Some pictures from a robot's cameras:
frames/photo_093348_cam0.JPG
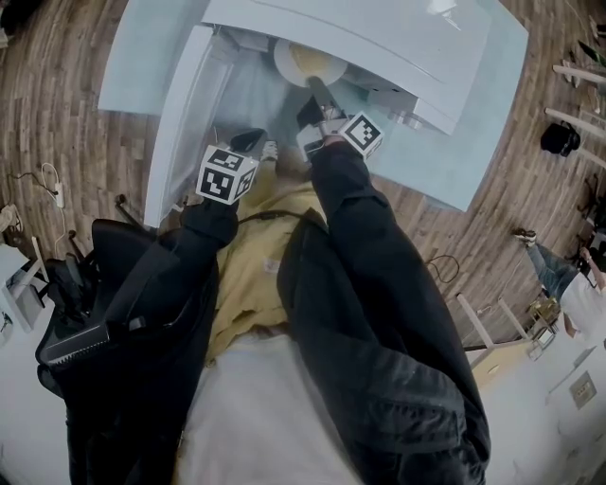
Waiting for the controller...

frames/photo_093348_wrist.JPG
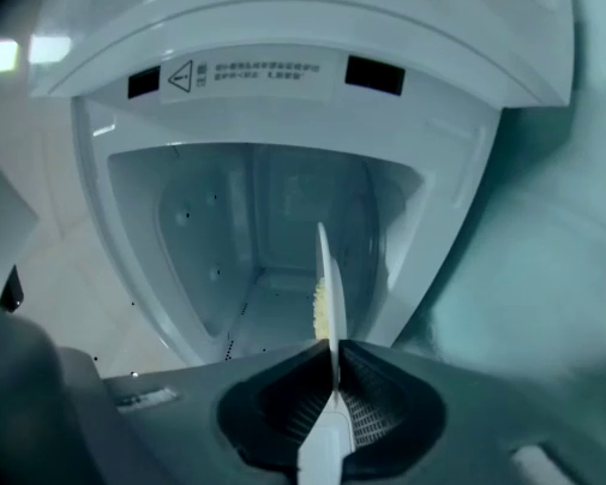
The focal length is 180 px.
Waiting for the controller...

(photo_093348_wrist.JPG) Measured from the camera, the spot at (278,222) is 34.6 cm away.
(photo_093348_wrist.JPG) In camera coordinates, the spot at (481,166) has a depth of 5.3 cm.
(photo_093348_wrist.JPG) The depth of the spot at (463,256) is 8.2 cm.
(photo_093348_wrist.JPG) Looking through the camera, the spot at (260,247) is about 38.0 cm away.
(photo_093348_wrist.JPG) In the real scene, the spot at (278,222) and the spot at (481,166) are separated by 31.9 cm, point to point.
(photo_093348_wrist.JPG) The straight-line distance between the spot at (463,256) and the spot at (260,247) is 35.0 cm.
